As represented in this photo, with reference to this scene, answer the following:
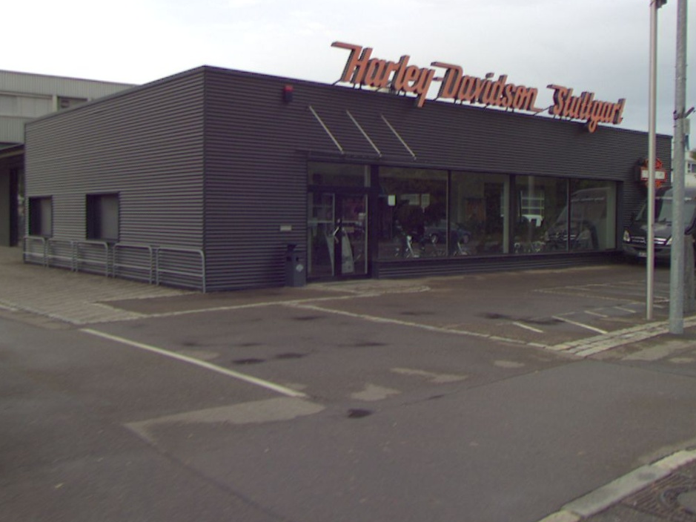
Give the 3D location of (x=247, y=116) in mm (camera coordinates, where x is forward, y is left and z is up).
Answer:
(14867, 2072, 2860)

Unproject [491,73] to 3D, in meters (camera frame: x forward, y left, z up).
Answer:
(19.82, -3.77, 4.83)

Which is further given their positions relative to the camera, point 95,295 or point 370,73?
point 370,73

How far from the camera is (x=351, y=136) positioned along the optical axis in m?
16.8

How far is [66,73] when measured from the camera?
49199 mm

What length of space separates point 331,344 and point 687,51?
6.07 meters

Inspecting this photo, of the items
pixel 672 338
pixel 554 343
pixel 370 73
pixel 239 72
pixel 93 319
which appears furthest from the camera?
pixel 370 73

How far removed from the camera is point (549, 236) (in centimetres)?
2674

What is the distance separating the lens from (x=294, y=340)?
891cm

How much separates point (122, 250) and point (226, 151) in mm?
4432

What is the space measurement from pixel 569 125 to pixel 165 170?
12986 mm

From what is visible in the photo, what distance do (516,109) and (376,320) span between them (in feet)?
39.9

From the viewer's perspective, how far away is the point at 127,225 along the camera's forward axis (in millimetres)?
16906

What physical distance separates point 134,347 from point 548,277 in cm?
1274

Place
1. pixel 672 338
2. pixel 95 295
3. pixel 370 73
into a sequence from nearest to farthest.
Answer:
pixel 672 338
pixel 95 295
pixel 370 73

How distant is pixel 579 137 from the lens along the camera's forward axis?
23148 mm

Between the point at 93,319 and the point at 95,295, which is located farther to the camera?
the point at 95,295

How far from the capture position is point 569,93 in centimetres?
2232

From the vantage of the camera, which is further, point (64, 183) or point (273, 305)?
point (64, 183)

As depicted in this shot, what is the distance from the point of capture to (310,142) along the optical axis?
16.0 m

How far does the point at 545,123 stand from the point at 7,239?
2397 centimetres

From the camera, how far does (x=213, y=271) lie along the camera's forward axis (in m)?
14.5

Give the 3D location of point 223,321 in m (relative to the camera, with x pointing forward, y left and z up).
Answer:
(10.35, 1.78, -0.83)
